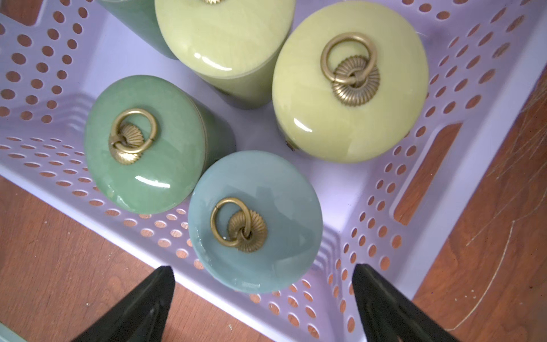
The actual distance between the surface at (268, 160) and the surface at (153, 179) is close to 0.068 meters.
Between the surface at (373, 68) and the surface at (371, 249), the one closer to the camera is the surface at (373, 68).
The distance from the surface at (371, 249) to the surface at (59, 321) is 0.352 meters.
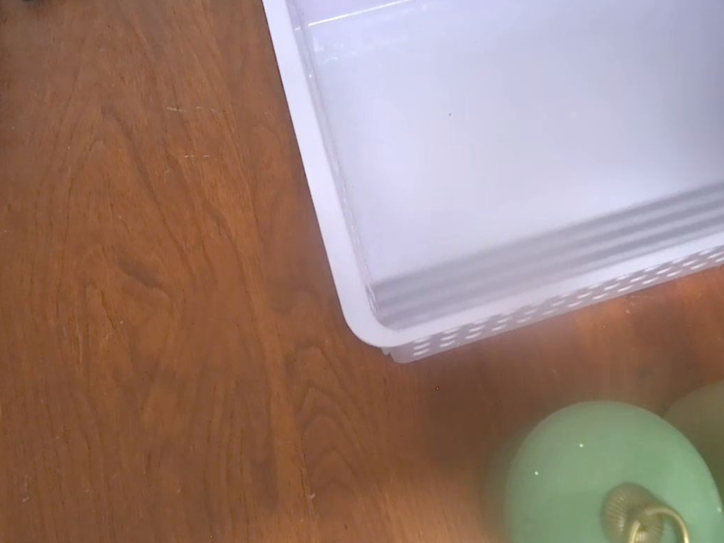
The actual distance between the surface at (183, 12) and the surface at (520, 475) is close to 0.364 meters.
Between the surface at (177, 134) and the surface at (137, 514), the one closer to the camera is the surface at (137, 514).
The distance from the surface at (506, 78) to the surface at (177, 134) is 0.220 meters.
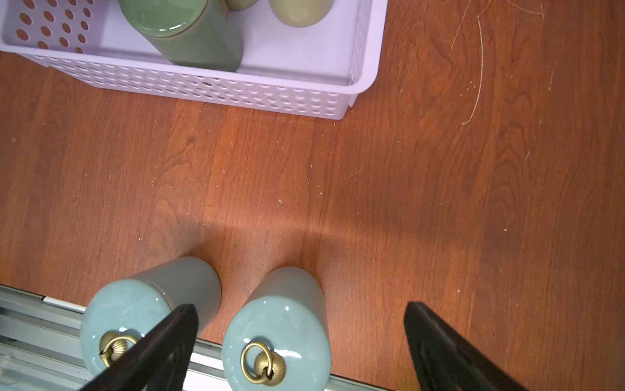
The actual distance between the surface at (509, 224) and the surface at (114, 74) is close to 0.411 meters.
Between the surface at (144, 362) and the surface at (509, 224), the one closer to the camera is the surface at (144, 362).
The distance from the surface at (492, 190) to the surface at (338, 309) is 0.199 meters.
